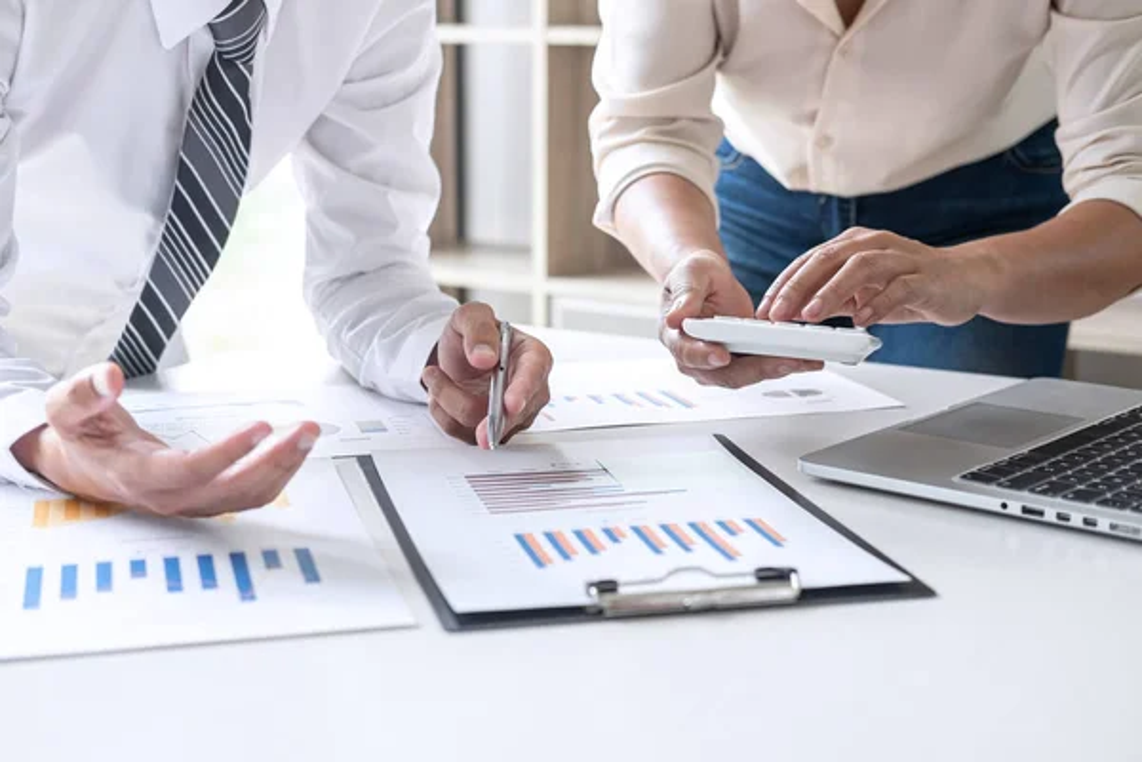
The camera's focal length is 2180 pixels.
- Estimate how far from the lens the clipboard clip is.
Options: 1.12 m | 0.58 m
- 1.12 m
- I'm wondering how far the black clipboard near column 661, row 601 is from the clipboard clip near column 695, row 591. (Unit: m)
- 0.02 m
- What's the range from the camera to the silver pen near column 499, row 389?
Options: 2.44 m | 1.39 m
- 1.39 m
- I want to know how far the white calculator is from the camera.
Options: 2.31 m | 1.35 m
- 1.35 m
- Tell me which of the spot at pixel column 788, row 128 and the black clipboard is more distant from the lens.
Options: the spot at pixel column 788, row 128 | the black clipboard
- the spot at pixel column 788, row 128
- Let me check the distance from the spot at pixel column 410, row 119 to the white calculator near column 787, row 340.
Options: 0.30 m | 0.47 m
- 0.47 m
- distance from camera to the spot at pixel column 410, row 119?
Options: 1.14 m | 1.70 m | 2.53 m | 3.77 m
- 1.70 m
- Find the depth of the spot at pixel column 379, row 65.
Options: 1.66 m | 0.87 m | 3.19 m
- 1.66 m
